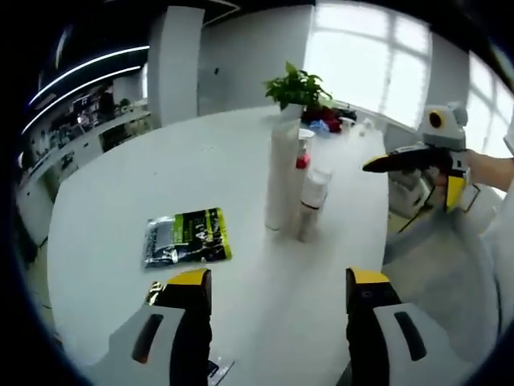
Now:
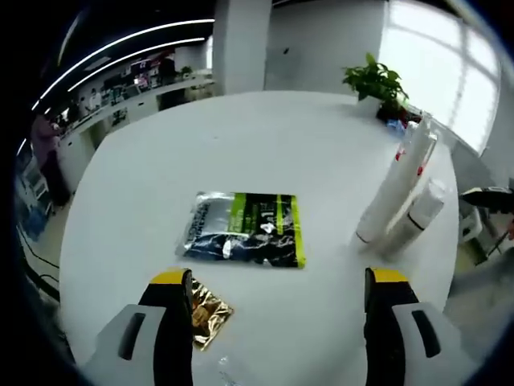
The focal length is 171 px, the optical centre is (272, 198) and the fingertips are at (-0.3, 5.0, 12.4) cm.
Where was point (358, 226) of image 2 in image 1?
[265, 219]
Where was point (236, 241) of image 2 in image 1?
[180, 250]
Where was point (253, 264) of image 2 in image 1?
[194, 262]
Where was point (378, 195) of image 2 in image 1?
[269, 191]
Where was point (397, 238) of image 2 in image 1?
[301, 221]
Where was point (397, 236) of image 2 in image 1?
[300, 220]
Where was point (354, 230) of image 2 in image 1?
[264, 223]
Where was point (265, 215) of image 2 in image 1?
[198, 226]
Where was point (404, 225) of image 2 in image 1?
[301, 209]
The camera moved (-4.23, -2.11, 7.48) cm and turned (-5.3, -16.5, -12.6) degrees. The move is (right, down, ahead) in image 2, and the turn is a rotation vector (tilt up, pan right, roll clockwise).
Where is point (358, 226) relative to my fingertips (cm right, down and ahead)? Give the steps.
In image 1: (265, 219)
Lens distortion: too large to triangulate
Estimated depth ≈ 18.1 cm
Right of the camera ≈ 10.1 cm
Down from the camera ≈ 3.3 cm
From the fingertips = (right, down, depth) − fingertips = (10.1, 3.3, 18.1) − (-0.3, 5.0, 12.4) = (10.4, -1.7, 5.7) cm
Between the fingers? no
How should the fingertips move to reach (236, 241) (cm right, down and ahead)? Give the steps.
In image 1: (180, 250)
Lens distortion: too large to triangulate
Estimated depth ≈ 20.3 cm
Right of the camera ≈ -4.5 cm
Down from the camera ≈ 5.4 cm
From the fingertips = (right, down, depth) − fingertips = (-4.5, 5.4, 20.3) − (-0.3, 5.0, 12.4) = (-4.2, 0.4, 7.9) cm
Between the fingers? no
